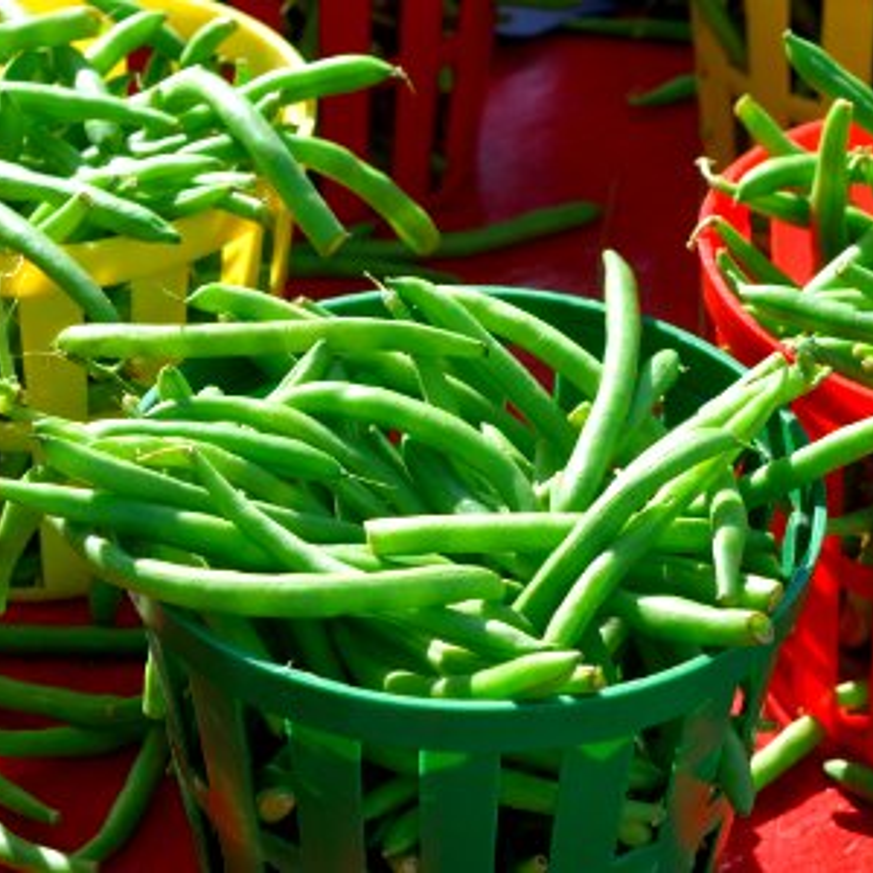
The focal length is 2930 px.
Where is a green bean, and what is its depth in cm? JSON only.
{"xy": [280, 583], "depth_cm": 74.4}
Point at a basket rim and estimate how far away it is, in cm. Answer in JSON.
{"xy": [513, 717], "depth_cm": 72.4}
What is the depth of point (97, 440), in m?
0.786
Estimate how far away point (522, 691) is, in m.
0.729
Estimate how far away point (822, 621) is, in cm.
93.7
